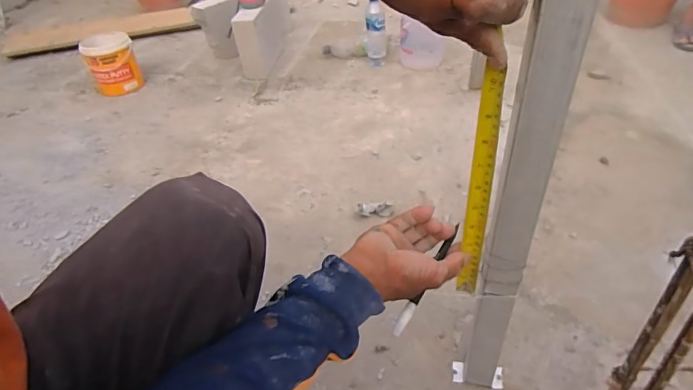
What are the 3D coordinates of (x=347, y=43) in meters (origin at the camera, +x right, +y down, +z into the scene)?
(0.004, -0.568, 1.659)

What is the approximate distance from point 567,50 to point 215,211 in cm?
28.6

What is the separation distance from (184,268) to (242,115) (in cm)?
110.1

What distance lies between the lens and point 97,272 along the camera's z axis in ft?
1.09

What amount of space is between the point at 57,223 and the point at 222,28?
884 millimetres

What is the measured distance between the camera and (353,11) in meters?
2.20

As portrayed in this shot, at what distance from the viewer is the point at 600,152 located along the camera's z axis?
1074 millimetres

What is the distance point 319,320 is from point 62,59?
80.28 inches

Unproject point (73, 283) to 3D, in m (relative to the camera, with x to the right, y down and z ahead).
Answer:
(-0.208, 0.068, 0.338)

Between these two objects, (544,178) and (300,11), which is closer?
(544,178)

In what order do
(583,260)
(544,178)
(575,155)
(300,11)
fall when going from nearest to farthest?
(544,178) < (583,260) < (575,155) < (300,11)

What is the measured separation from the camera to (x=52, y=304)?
344 mm

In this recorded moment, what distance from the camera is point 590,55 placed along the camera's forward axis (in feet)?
5.10

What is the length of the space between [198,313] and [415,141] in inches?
36.59

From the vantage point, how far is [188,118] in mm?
1394

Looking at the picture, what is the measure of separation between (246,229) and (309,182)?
0.72 meters

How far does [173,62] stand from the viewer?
1777 millimetres

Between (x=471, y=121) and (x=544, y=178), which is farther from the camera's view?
(x=471, y=121)

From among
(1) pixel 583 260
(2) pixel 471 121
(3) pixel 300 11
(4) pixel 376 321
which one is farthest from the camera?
(3) pixel 300 11

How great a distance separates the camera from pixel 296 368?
1.168 feet

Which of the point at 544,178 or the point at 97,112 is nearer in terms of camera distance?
the point at 544,178

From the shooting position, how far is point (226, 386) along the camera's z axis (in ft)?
1.07

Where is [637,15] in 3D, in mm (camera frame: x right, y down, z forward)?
(1111, -688, 1690)
